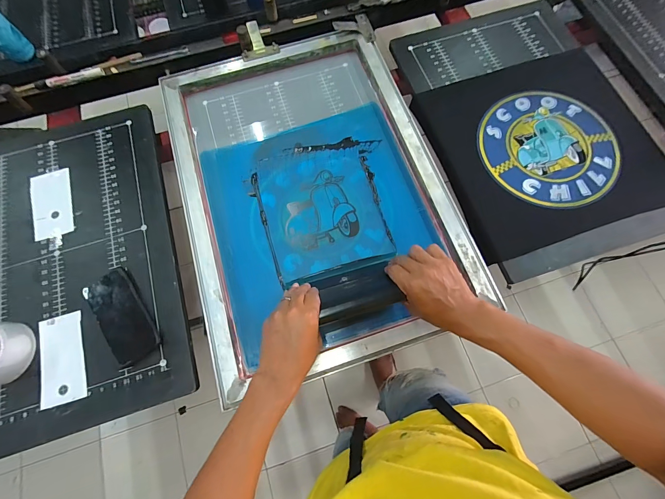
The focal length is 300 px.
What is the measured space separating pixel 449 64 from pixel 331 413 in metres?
1.251

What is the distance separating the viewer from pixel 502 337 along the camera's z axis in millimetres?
361

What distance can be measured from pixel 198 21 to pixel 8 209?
1.951ft

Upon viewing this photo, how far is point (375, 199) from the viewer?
0.577 metres

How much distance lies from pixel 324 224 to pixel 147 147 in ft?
1.342

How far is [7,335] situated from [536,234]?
91.1 cm

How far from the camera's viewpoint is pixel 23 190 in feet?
1.982

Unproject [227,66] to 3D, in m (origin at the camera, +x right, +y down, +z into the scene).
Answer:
(-0.225, -0.394, 0.653)

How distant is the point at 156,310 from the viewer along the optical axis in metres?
0.527

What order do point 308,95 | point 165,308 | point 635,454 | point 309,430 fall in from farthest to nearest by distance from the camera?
point 309,430, point 308,95, point 165,308, point 635,454

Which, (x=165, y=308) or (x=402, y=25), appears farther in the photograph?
(x=402, y=25)

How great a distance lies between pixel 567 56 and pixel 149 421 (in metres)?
1.800

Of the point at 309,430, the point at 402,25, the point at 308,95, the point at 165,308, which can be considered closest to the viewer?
the point at 165,308

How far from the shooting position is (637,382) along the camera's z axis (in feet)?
0.986

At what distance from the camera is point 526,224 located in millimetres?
558

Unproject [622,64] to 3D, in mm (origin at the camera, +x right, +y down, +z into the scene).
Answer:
(693, -443, 725)

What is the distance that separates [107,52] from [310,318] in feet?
2.544

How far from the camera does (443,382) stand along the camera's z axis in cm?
62.9

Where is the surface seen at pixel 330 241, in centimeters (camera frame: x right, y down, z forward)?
(-0.4, -1.4, 55.2)

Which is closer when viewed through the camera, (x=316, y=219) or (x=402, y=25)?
(x=316, y=219)

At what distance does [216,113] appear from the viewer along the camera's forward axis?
25.59 inches

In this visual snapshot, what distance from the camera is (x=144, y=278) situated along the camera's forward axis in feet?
1.778

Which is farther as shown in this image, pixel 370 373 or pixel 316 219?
pixel 370 373
